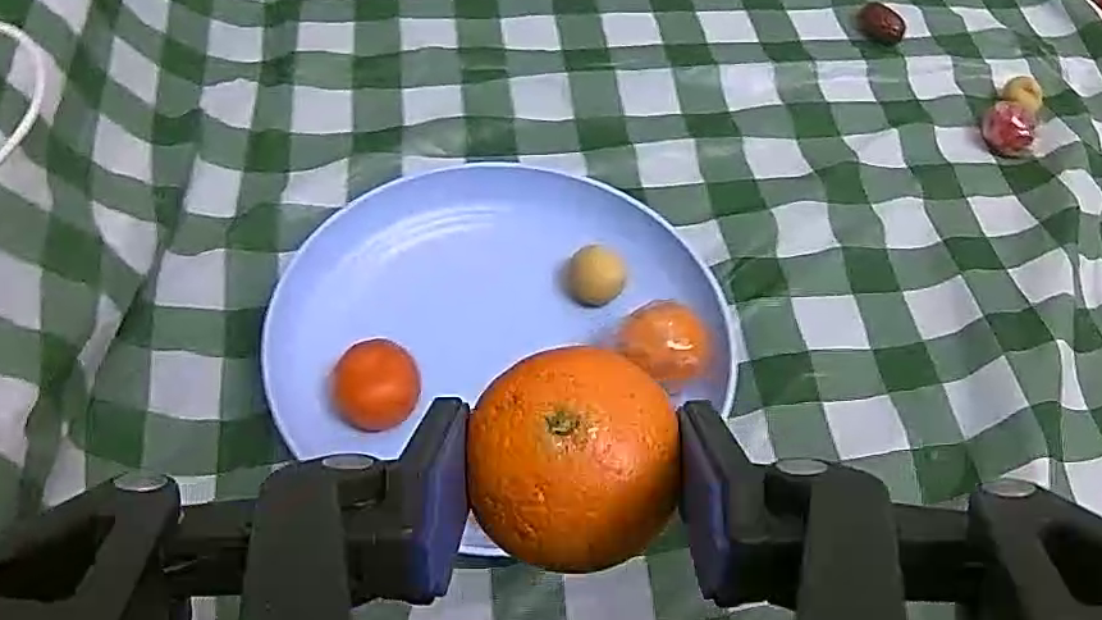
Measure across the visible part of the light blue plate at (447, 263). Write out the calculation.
Physical size ≈ 20.2 cm
Opposite edges: (263, 332), (711, 274)
Size in the image = √((711 - 263)² + (332 - 274)²) = 452 px
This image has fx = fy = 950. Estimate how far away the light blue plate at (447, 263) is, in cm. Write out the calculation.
Depth = focal length × physical size / size in the image = 950 × 20.2 / 452 = 42.5 cm
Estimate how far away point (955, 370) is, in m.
0.421
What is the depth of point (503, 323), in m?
0.429
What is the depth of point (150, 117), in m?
0.458
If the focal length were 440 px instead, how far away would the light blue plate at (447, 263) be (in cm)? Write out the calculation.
Depth = focal length × physical size / size in the image = 440 × 20.2 / 452 = 19.7 cm
